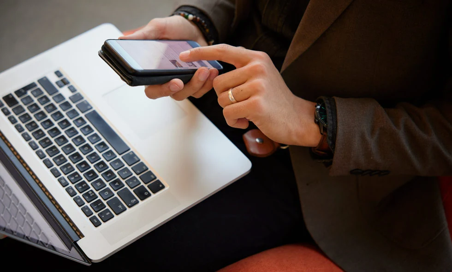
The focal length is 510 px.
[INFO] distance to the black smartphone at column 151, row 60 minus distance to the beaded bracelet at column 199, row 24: -0.15 m
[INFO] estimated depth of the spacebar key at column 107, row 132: 0.64 m
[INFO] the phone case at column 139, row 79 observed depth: 0.55 m
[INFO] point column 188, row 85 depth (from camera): 0.61 m
